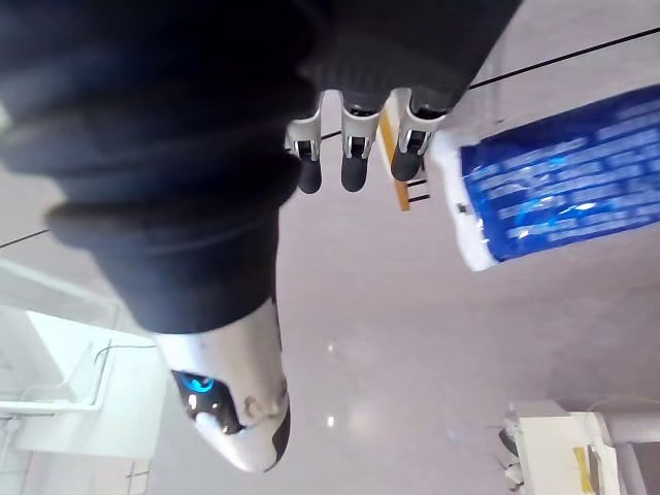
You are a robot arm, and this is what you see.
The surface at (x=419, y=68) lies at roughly 6 cm from the camera.
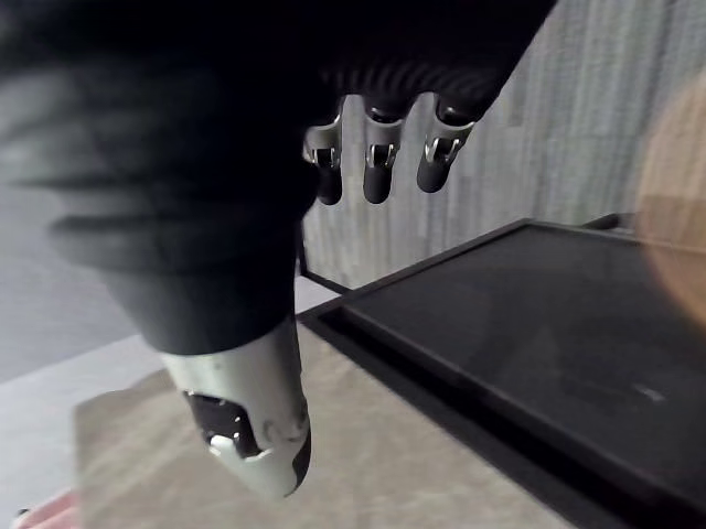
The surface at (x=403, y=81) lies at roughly 7 cm from the camera.
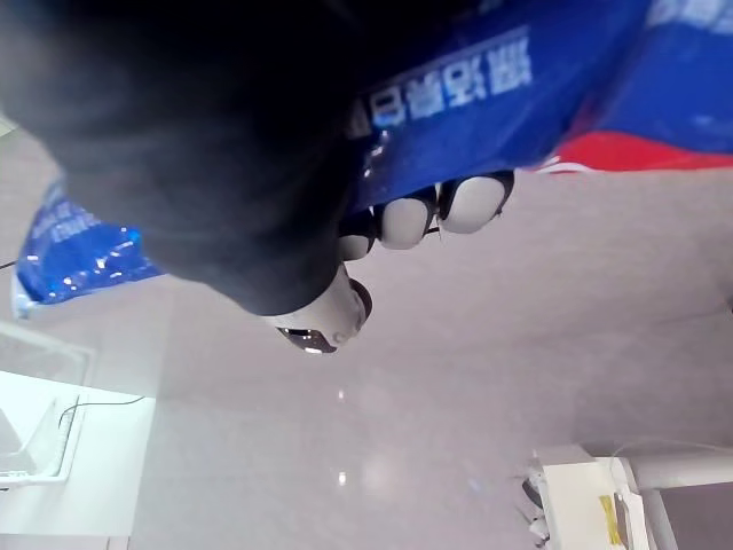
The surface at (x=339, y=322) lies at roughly 12 cm from the camera.
